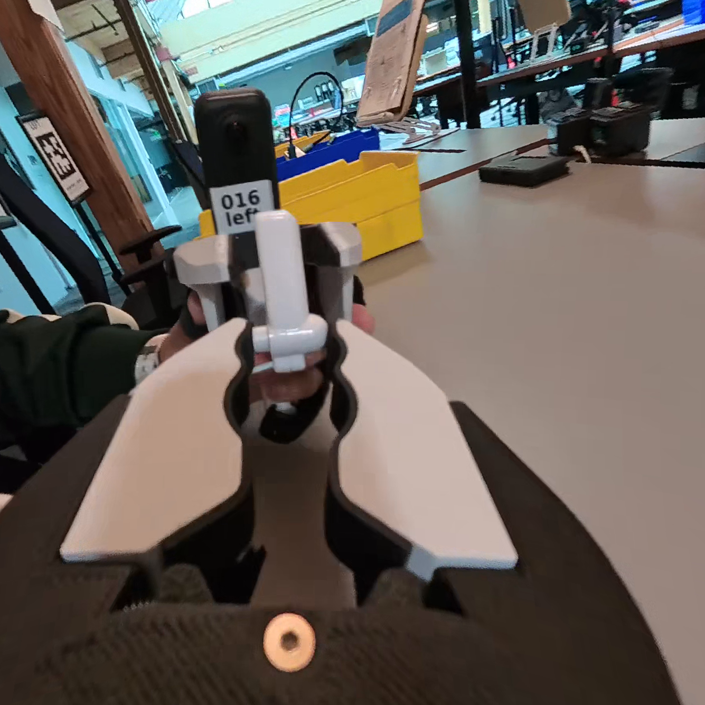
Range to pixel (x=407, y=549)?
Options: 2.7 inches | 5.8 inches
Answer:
2.7 inches
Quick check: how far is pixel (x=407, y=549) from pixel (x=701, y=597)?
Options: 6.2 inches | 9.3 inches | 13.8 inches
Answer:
6.2 inches
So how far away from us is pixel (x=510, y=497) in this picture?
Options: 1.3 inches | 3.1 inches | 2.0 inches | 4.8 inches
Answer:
3.1 inches
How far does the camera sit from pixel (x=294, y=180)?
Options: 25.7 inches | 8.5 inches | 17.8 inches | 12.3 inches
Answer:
25.7 inches
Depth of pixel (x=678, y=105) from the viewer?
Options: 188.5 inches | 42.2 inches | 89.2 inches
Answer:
89.2 inches
